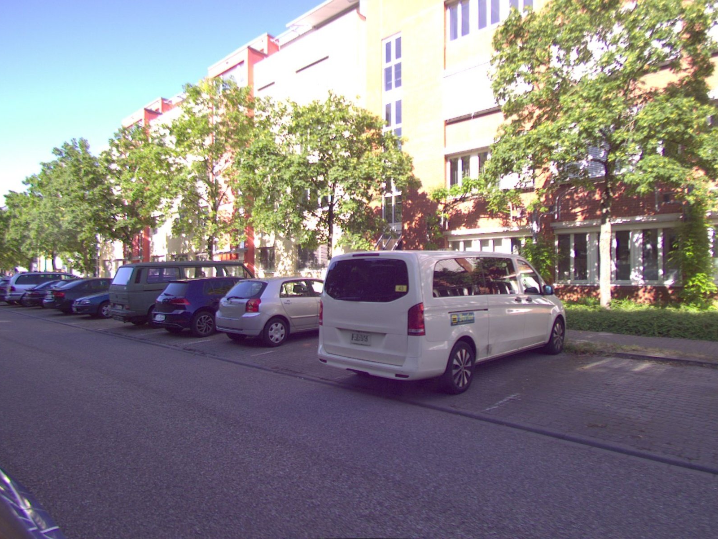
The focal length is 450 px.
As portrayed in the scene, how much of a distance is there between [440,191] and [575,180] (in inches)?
230

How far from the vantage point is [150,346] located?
34.2 ft

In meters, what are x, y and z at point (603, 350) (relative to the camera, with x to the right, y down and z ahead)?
(4.47, 1.44, 8.08)

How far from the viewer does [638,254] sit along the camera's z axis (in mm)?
14879

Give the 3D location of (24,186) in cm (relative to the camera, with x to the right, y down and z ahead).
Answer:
(-3274, -792, 4461)

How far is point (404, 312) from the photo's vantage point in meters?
5.25

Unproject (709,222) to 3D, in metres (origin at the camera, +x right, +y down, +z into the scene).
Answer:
(10.42, -1.35, 13.08)

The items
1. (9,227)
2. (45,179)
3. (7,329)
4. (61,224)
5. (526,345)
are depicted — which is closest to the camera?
(526,345)

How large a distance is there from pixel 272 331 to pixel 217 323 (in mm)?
1399

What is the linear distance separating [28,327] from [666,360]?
17253mm

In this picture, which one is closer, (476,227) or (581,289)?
(581,289)

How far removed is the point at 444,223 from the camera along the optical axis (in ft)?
61.4

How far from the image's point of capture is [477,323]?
19.4 ft

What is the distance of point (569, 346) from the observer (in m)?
8.35

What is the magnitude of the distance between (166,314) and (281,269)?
16.5 meters

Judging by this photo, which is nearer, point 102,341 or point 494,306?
point 494,306

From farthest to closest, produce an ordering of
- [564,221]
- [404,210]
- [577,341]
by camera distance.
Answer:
[404,210] > [564,221] > [577,341]

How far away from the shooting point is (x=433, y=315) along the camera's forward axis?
5.28m

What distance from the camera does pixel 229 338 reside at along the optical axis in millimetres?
10651

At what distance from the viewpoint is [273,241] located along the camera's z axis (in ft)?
91.7

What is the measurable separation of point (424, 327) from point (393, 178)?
35.3ft

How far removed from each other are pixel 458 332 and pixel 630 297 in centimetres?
1208

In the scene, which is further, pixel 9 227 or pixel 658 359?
pixel 9 227
